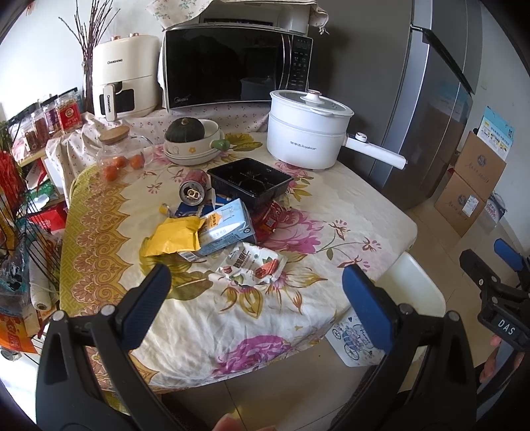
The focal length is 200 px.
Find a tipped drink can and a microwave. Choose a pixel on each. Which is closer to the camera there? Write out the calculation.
Tipped drink can: at (193, 191), depth: about 35.7 cm
Microwave: at (237, 65), depth: about 47.8 cm
Comparison: 35.7 < 47.8
Answer: tipped drink can
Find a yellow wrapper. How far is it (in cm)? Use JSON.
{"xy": [174, 236], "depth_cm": 28.0}
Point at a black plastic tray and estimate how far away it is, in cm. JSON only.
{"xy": [250, 179], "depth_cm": 35.3}
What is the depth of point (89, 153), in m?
0.474
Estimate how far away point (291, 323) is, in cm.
25.0
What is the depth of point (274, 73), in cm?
53.3
